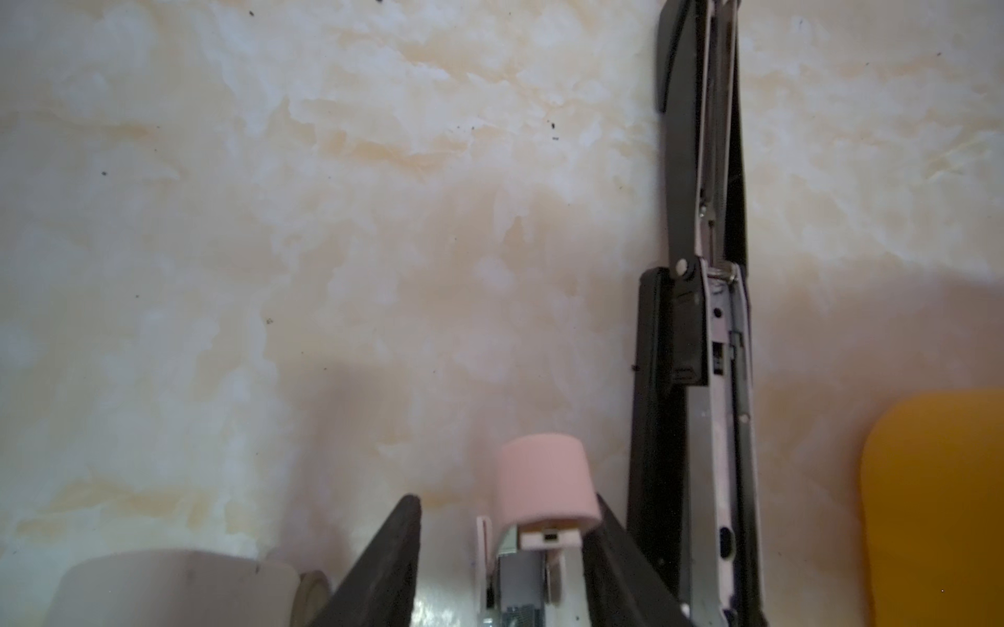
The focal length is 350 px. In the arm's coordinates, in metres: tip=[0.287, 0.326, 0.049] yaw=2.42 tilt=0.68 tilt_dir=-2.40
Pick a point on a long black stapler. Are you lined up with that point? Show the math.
Long black stapler: at (701, 336)
Spot straight below the gripper: (495, 514)
Offset right in the image: about 0.074 m
Offset up in the image: about 0.048 m
Image right, in the arm's axes = (cos(yaw), sin(yaw)) = (cos(2.42), sin(2.42)) = (-0.751, 0.661)
Image up, in the arm's axes = (-sin(yaw), cos(yaw)) = (-0.661, -0.751)
Move = offset right * image right + offset up * image up = 0.074 * (-0.751, 0.661) + 0.048 * (-0.661, -0.751) = (-0.087, 0.013) m
Target = tip + move = (0.287, 0.326) + (-0.087, 0.013) = (0.200, 0.339) m
Distance to move = sqrt((-0.087)^2 + 0.013^2) = 0.088 m
Lined up (within 0.02 m)? 0.088 >= 0.02, so no
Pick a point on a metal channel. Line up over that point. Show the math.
Metal channel: at (516, 587)
Spot straight below the gripper: (495, 514)
Offset right in the image: about 0.009 m
Offset up in the image: about -0.025 m
Image right, in the arm's axes = (cos(yaw), sin(yaw)) = (cos(2.42), sin(2.42)) = (-0.751, 0.661)
Image up, in the arm's axes = (-sin(yaw), cos(yaw)) = (-0.661, -0.751)
Move = offset right * image right + offset up * image up = 0.009 * (-0.751, 0.661) + (-0.025) * (-0.661, -0.751) = (0.010, 0.025) m
Target = tip + move = (0.287, 0.326) + (0.010, 0.025) = (0.297, 0.351) m
Distance to move = sqrt(0.010^2 + 0.025^2) = 0.027 m
Already lined up (within 0.02 m)? 0.027 >= 0.02, so no
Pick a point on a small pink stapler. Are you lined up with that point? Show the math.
Small pink stapler: at (543, 484)
Spot straight below the gripper: (495, 514)
Offset right in the image: about 0.007 m
Offset up in the image: about 0.013 m
Image right, in the arm's axes = (cos(yaw), sin(yaw)) = (cos(2.42), sin(2.42)) = (-0.751, 0.661)
Image up, in the arm's axes = (-sin(yaw), cos(yaw)) = (-0.661, -0.751)
Move = offset right * image right + offset up * image up = 0.007 * (-0.751, 0.661) + 0.013 * (-0.661, -0.751) = (-0.014, -0.005) m
Target = tip + move = (0.287, 0.326) + (-0.014, -0.005) = (0.273, 0.321) m
Distance to move = sqrt((-0.014)^2 + (-0.005)^2) = 0.015 m
Lined up (within 0.02 m)? 0.015 < 0.02, so yes
